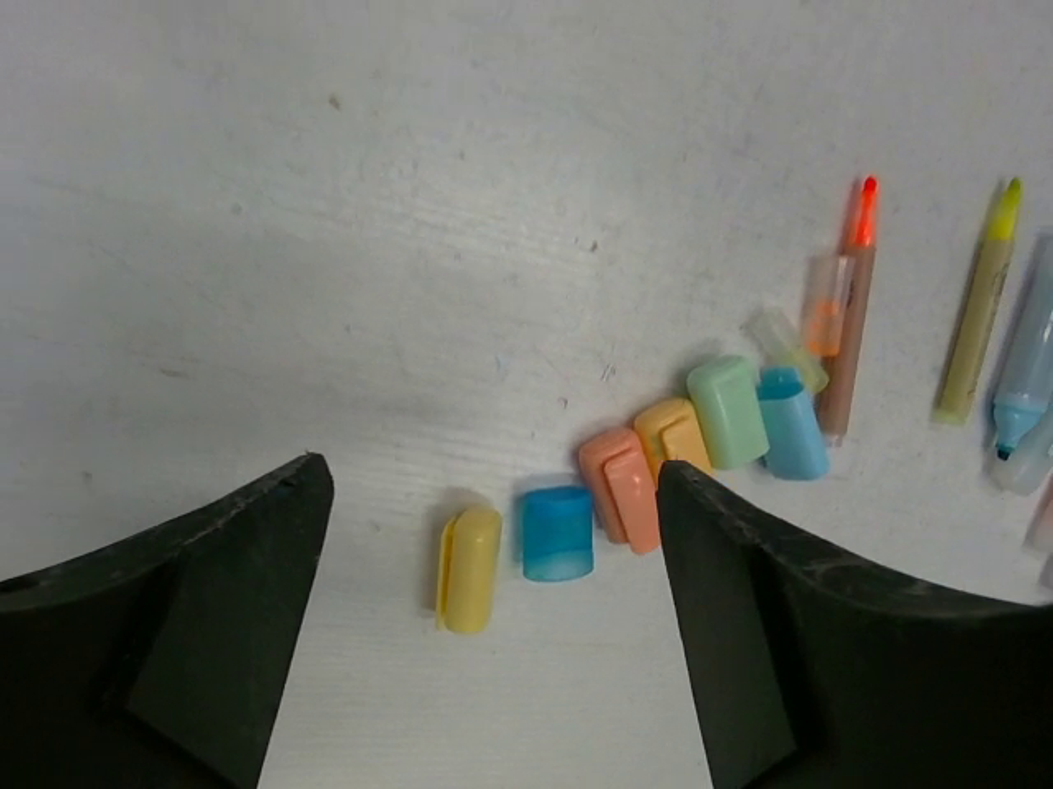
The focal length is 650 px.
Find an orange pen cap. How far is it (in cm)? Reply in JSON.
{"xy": [612, 461], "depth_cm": 22.7}
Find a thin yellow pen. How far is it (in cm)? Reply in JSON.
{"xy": [996, 253], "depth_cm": 26.8}
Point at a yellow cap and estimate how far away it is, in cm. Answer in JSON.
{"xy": [473, 533], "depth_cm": 21.5}
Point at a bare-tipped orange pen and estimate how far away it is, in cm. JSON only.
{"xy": [861, 247], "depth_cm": 24.7}
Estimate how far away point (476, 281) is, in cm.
21.6
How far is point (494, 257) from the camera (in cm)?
21.6
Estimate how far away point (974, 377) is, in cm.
27.7
